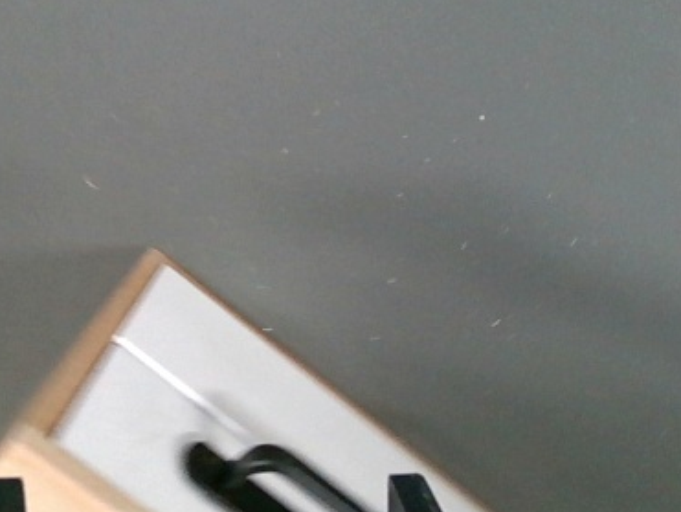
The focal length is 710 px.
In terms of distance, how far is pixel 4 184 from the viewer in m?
0.433

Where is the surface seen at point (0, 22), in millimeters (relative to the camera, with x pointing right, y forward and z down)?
(-200, 397, -138)

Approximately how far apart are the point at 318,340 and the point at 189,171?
139 mm

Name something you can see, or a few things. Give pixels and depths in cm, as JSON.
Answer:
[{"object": "handle", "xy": [333, 494], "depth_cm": 33.3}]

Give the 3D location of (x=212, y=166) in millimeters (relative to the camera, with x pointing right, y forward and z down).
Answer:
(-79, 430, -55)

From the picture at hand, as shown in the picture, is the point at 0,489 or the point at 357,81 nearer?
the point at 0,489

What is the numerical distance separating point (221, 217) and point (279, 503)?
0.183 meters

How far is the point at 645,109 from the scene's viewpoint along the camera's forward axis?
0.419 metres

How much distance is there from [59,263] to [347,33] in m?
0.235

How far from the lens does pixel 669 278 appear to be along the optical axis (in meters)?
0.455

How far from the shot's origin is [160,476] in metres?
0.296

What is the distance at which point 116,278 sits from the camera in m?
0.456

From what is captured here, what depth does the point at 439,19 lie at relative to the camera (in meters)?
0.401

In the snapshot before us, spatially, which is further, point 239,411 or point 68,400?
point 239,411

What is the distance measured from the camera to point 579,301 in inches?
18.17

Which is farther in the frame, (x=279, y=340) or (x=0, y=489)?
(x=279, y=340)

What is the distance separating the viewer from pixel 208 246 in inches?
17.68

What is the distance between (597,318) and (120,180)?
1.019 ft
